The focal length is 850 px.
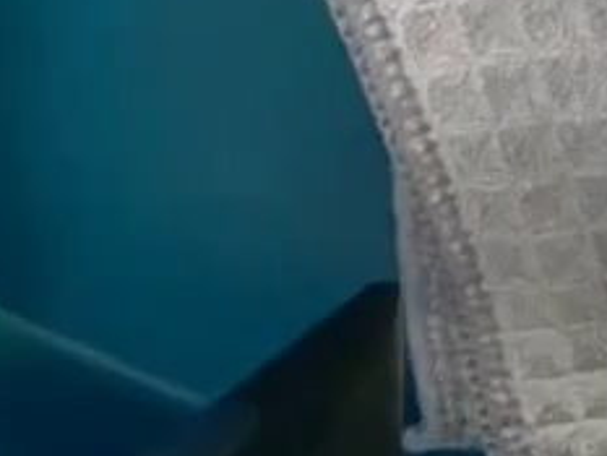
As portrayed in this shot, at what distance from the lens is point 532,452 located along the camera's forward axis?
0.385 feet

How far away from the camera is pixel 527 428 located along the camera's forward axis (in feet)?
0.38

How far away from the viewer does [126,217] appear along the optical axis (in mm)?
142

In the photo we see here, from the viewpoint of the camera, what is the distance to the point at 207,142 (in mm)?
129

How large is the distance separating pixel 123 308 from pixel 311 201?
0.147 feet

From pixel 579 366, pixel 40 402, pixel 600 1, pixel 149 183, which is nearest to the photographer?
pixel 600 1

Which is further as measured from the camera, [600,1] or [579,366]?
[579,366]

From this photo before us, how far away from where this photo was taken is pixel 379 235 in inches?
4.94

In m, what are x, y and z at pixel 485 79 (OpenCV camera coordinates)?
(0.022, -0.018, 0.098)

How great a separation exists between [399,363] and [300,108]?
0.141 ft

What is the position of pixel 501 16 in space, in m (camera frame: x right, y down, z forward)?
(0.023, -0.024, 0.094)

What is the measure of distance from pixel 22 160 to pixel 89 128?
16 millimetres

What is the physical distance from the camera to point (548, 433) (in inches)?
4.57

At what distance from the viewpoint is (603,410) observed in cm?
11.4

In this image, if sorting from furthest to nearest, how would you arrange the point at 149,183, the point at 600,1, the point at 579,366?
the point at 149,183 > the point at 579,366 > the point at 600,1

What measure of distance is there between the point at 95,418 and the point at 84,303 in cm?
2.2

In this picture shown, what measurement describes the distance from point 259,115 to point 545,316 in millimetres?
49

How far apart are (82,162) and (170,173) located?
0.051 feet

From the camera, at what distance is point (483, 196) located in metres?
0.10

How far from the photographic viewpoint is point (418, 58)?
0.10 metres

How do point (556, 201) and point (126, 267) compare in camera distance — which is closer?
point (556, 201)

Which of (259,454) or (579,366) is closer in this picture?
(259,454)

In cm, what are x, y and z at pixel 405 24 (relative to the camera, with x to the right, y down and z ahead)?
(1.2, -2.4, 9.9)
